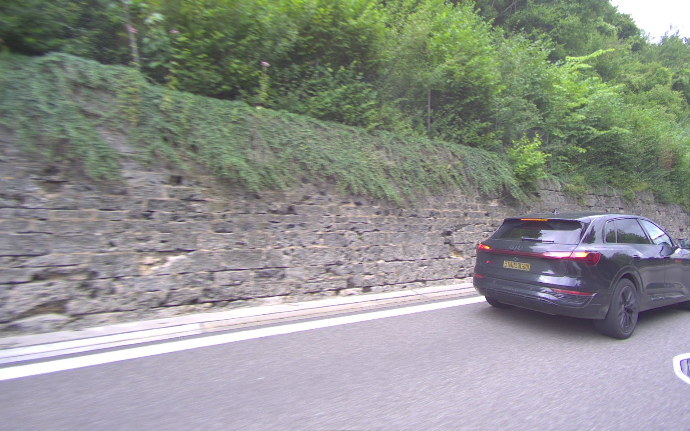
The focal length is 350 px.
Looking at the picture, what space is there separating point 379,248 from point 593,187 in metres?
9.79

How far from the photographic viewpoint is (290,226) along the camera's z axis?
241 inches

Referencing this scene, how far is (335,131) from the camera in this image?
7.00m

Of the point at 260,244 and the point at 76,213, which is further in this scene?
the point at 260,244

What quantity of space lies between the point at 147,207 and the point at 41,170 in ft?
4.16

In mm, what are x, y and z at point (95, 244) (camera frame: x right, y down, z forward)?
(-3314, 333, 4654)

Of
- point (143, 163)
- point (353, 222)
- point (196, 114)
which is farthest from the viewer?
point (353, 222)

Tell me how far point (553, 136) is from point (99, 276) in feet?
41.0

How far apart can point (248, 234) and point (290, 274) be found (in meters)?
0.93

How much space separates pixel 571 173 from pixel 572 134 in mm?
1441

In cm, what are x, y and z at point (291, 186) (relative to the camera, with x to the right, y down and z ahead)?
(-98, -53, 625)

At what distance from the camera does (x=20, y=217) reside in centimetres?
431

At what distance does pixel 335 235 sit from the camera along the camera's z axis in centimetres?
652

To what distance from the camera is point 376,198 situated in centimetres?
721

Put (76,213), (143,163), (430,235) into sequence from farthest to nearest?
(430,235)
(143,163)
(76,213)

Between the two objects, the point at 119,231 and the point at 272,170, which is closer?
the point at 119,231

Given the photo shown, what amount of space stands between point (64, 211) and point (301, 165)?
11.5 feet

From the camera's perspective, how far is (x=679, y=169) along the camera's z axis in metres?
16.7

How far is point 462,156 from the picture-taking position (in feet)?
29.1

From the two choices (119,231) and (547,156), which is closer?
(119,231)

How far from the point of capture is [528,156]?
9.57 m

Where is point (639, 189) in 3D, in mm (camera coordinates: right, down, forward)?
(11958, -1111, 14496)

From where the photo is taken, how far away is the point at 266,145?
6.16 meters
